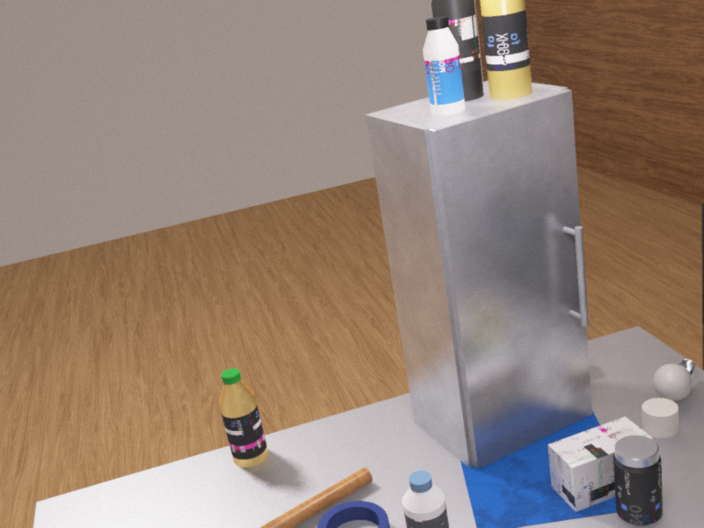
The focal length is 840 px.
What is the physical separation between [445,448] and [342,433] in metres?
0.189

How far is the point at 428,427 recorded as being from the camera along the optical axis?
1.384m

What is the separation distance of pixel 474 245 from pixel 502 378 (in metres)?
0.225

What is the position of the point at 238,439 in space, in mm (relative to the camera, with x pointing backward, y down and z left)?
(-1371, 287, 185)

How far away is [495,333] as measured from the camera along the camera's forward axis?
4.005 ft

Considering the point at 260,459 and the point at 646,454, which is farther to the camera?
the point at 260,459

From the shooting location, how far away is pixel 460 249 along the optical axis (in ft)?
3.777

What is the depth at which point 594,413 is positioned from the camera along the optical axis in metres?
1.372

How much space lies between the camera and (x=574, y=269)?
1.259 metres

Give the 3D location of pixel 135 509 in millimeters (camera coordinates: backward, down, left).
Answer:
(-1336, 390, 345)

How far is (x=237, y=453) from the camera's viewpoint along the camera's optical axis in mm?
1385

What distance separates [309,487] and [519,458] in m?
0.329

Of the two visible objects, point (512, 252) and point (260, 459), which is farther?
point (260, 459)

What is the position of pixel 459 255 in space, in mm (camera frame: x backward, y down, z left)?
(-1153, -11, -148)

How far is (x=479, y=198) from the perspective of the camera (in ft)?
3.748

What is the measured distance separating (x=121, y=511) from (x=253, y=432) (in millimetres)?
239

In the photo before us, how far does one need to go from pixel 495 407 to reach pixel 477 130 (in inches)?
16.68

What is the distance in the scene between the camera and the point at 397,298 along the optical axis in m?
1.333

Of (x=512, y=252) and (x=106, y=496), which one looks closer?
(x=512, y=252)

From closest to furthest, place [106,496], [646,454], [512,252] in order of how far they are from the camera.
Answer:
[646,454] → [512,252] → [106,496]

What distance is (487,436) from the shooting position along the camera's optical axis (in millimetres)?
1271

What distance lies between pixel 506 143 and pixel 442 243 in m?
0.160

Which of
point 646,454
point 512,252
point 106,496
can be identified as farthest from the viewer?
point 106,496
